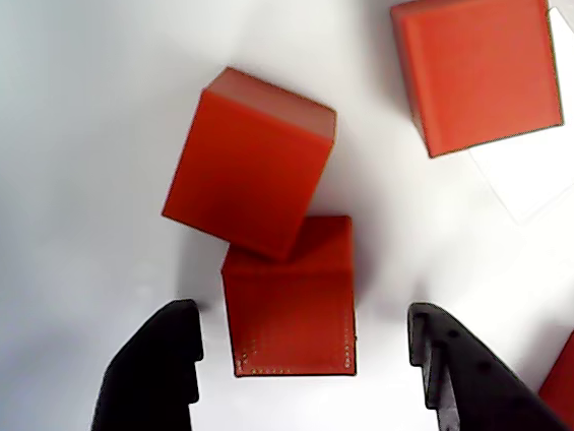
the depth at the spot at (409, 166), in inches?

3.8 inches from the camera.

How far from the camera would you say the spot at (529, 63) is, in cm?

The depth is 7.1 centimeters.

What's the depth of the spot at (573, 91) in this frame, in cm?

9.1 centimeters or so.

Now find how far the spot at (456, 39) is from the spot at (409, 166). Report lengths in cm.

It's about 3.0 centimeters.

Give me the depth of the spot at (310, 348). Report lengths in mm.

92 millimeters or so.

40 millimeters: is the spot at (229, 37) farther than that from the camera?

yes

